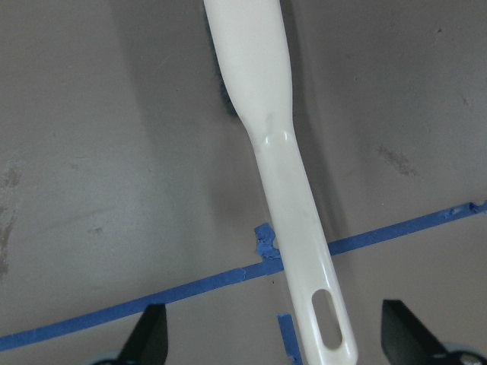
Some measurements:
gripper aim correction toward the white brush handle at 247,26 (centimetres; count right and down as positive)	-1.1, -13.2
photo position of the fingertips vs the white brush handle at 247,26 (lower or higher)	lower
